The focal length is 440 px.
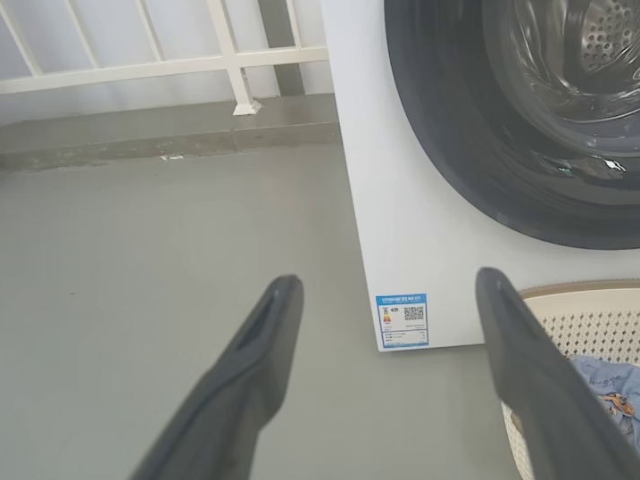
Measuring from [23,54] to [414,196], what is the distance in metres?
1.226

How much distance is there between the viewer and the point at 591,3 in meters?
0.359

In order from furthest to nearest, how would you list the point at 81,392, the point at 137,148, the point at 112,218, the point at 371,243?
the point at 137,148 > the point at 112,218 > the point at 81,392 > the point at 371,243

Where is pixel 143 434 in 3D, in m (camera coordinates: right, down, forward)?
(-0.222, 0.249, 0.630)

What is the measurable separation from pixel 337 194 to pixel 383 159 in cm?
57.4

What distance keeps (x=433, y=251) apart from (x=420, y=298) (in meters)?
0.078

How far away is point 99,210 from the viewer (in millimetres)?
1135

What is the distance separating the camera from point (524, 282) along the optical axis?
517 mm

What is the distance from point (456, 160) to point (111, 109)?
4.200 feet

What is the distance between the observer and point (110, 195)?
46.86 inches

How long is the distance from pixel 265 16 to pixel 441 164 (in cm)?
89.3

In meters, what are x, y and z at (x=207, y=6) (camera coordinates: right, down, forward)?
(-0.278, -0.578, 1.109)

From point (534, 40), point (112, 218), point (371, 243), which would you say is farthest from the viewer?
point (112, 218)

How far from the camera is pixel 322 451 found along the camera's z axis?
0.558 meters

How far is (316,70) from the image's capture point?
121.1 centimetres

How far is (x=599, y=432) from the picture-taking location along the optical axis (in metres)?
0.060

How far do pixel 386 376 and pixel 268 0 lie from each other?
3.041 feet

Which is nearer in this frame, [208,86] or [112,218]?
[112,218]

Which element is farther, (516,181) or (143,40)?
(143,40)

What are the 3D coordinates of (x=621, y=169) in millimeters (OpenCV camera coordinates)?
(295, -67, 388)

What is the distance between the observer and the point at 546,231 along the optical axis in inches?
16.78

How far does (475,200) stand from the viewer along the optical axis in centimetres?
41.7

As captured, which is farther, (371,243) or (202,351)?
(202,351)
